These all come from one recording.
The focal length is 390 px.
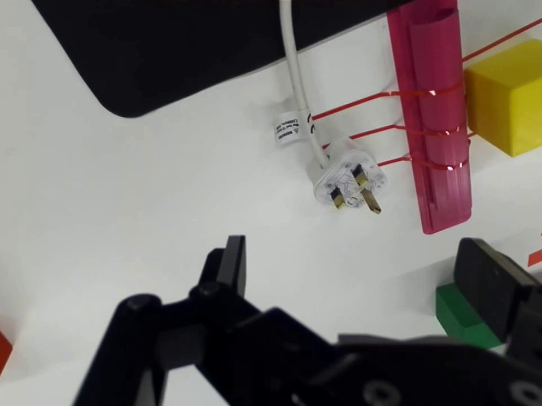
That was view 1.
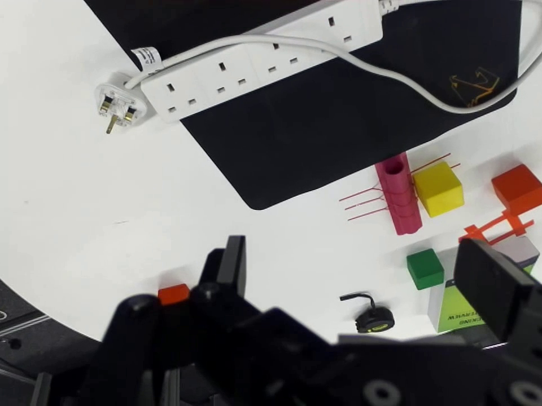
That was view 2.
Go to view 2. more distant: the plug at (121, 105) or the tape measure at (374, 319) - the tape measure
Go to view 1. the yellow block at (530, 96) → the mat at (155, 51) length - 22.1 cm
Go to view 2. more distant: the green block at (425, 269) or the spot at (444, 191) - the green block at (425, 269)
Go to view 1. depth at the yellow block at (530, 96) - 22.5 cm
